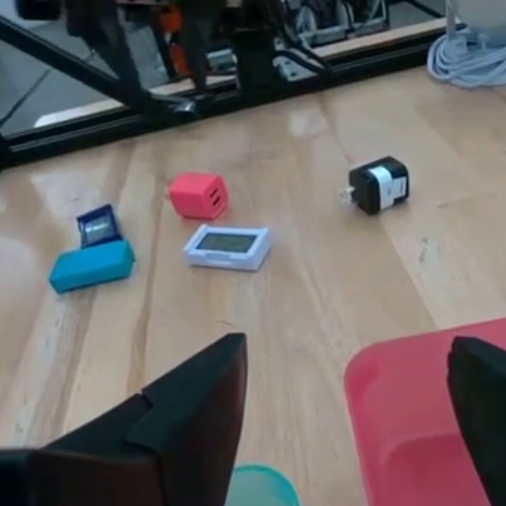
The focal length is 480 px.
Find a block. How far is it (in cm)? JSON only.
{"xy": [91, 266], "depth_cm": 38.3}
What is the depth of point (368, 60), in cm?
62.3
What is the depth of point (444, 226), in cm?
36.4
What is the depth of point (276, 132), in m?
0.545
